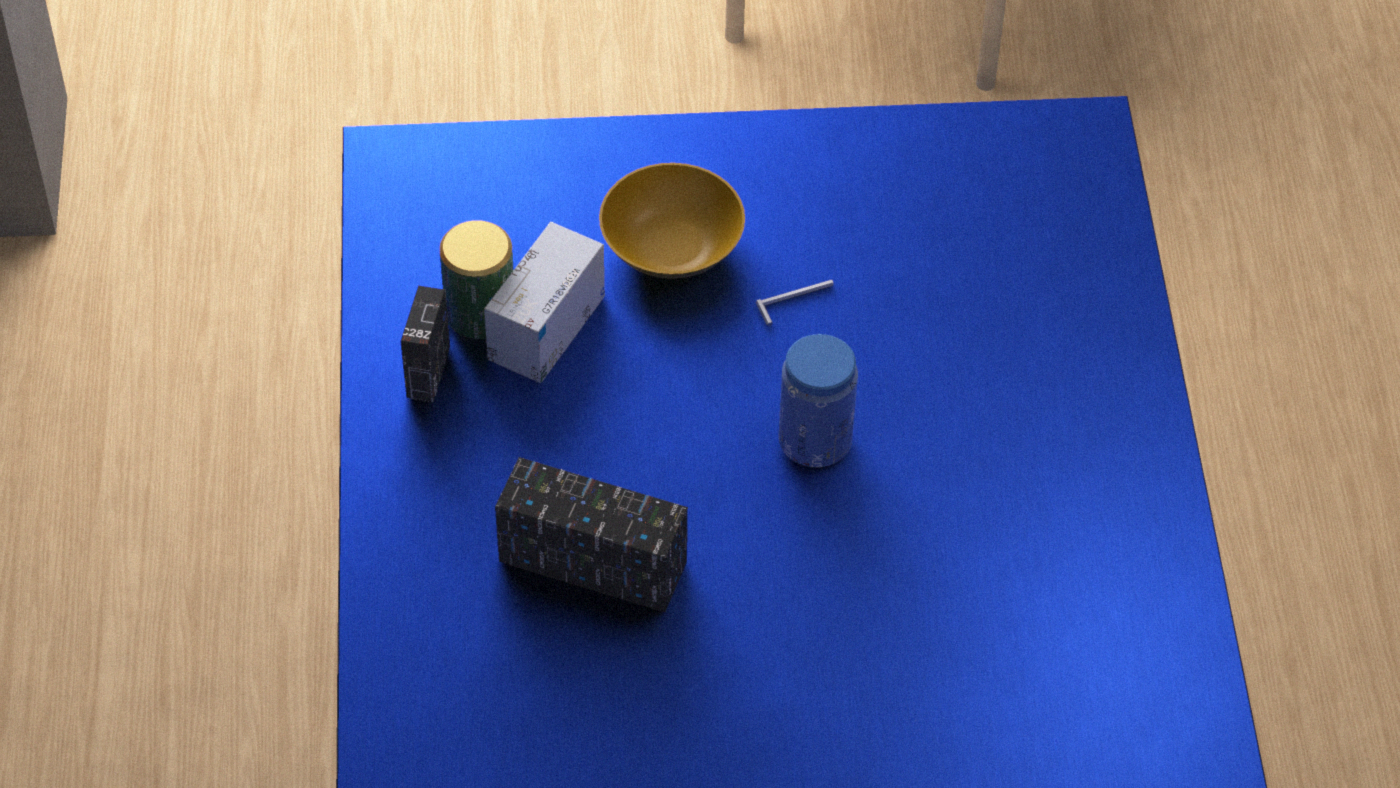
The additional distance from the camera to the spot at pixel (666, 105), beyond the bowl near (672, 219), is 3.9 feet.
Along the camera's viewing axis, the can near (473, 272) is 10.0 feet out.
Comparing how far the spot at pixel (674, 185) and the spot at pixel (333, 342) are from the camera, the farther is the spot at pixel (333, 342).
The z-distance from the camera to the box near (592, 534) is 9.5 feet.
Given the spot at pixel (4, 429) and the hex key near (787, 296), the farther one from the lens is the spot at pixel (4, 429).
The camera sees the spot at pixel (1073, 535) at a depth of 9.9 feet.
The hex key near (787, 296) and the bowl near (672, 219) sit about 0.5 feet from each other.
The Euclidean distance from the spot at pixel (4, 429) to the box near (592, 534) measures 4.8 feet.
